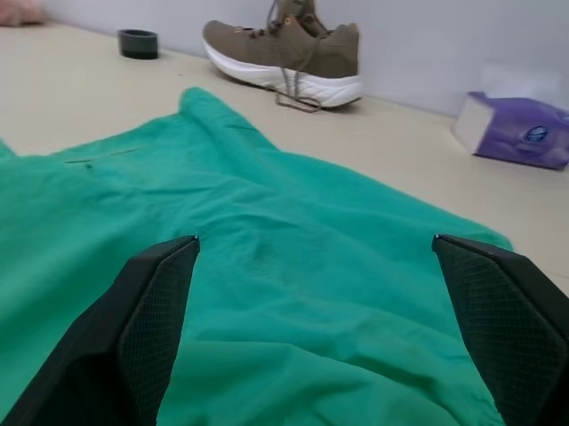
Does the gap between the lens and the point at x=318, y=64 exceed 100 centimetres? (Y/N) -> N
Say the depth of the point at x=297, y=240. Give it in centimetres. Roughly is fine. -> about 24 centimetres
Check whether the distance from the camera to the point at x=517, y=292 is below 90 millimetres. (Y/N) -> Y
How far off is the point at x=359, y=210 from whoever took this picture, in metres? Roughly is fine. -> about 0.27 metres
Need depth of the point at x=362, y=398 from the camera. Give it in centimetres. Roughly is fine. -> about 14 centimetres
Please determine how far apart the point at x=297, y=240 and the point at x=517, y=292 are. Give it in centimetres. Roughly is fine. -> about 17 centimetres
